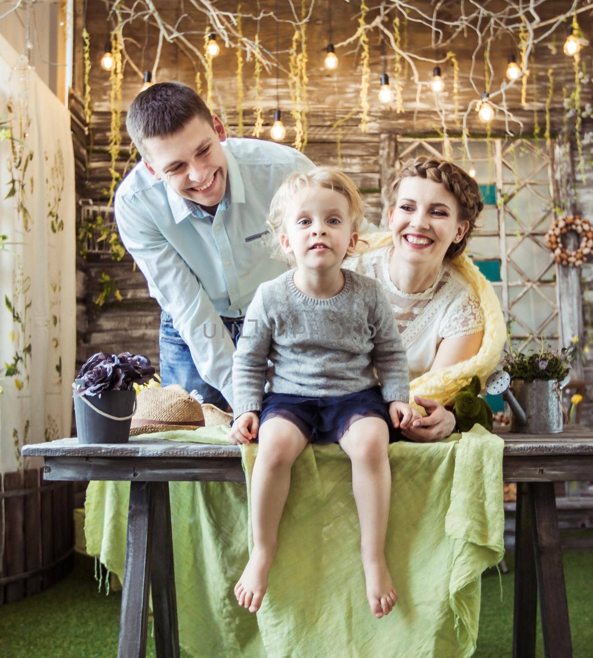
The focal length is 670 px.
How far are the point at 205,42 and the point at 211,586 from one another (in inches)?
155

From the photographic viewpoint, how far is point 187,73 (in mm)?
4793

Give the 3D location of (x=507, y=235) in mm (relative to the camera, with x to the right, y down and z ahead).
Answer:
(1524, -672, 4859)

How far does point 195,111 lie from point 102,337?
3.26 meters

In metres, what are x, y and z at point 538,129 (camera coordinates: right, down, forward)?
(1.73, -1.43, 4.82)

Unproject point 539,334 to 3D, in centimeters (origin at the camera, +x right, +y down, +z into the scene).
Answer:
(173, 4, 478)

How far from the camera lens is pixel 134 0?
189 inches

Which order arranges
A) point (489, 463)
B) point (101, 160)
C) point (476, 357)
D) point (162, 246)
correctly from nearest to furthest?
1. point (489, 463)
2. point (476, 357)
3. point (162, 246)
4. point (101, 160)

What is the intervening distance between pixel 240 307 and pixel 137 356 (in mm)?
702

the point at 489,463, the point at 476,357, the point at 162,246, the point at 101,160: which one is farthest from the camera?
the point at 101,160

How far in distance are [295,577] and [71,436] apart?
10.7ft

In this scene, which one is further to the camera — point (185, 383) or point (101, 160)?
point (101, 160)

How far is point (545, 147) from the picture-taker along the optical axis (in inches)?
192

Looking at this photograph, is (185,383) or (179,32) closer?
(185,383)

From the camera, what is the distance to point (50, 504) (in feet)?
9.74

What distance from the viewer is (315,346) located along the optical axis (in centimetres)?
144

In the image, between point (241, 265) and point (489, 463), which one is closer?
point (489, 463)

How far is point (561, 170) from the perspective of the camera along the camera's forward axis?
4820 mm

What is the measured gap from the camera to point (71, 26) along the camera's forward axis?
4398mm

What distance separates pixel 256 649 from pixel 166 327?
1.05 meters

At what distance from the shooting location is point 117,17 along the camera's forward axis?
4.81 meters

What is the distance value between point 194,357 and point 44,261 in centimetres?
132

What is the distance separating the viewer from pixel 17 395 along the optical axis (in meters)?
2.70
